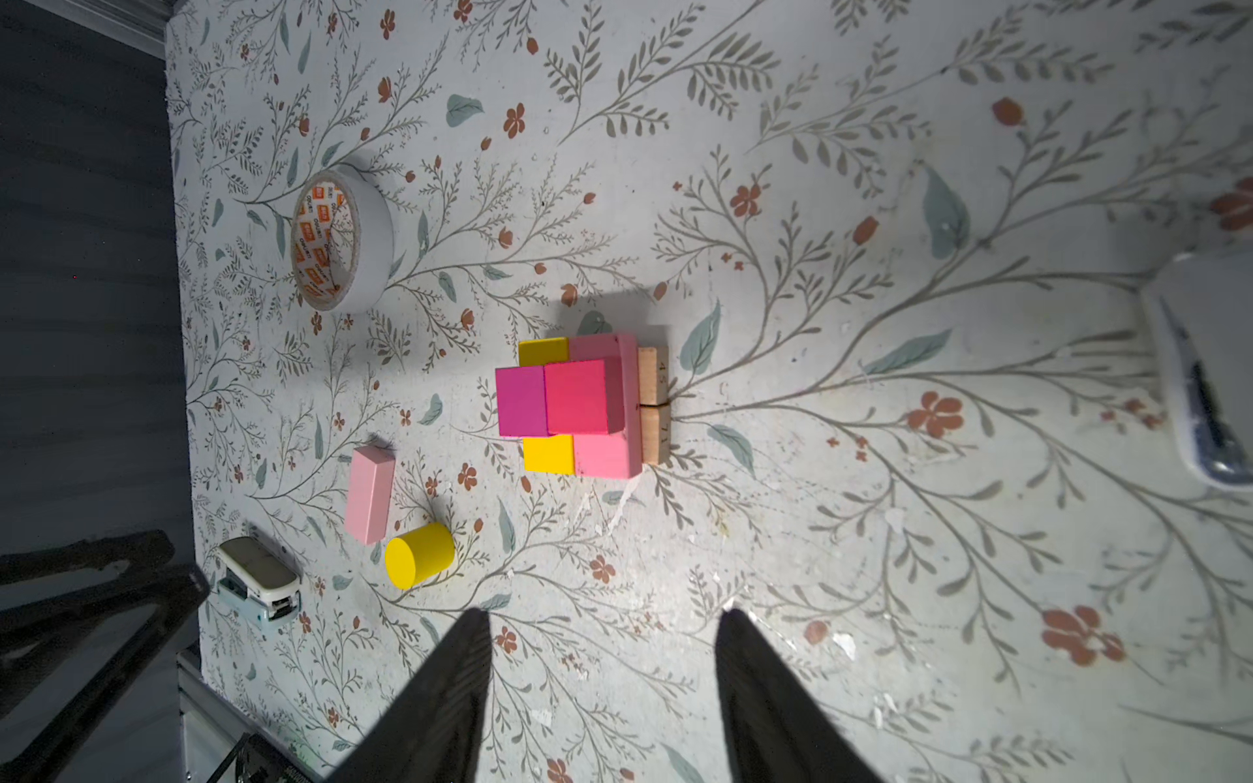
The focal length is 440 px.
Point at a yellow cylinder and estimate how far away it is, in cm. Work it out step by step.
Pixel: (419, 555)
Edge pixels: (410, 532), (429, 578)
Size in pixels = √((429 - 410)² + (578 - 532)²) = 50 px
Actual size ≈ 2.9 cm
Depth = focal length · actual size / size in pixels = 440 · 2.9 / 50 = 25.5 cm
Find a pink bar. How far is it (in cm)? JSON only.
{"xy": [369, 494], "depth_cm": 30.9}
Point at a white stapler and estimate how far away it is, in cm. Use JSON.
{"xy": [262, 586], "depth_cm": 37.2}
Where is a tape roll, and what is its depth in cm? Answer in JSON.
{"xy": [376, 237], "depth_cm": 29.6}
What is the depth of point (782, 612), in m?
0.19
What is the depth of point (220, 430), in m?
0.46
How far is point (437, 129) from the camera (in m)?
0.28
